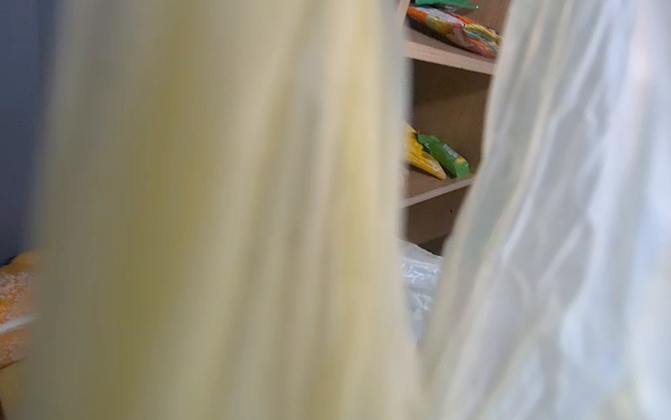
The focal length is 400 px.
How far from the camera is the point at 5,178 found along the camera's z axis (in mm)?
401

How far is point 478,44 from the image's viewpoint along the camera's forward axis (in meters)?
0.448

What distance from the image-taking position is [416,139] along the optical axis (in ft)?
1.872

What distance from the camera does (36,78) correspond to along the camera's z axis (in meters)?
0.381

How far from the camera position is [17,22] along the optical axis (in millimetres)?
353
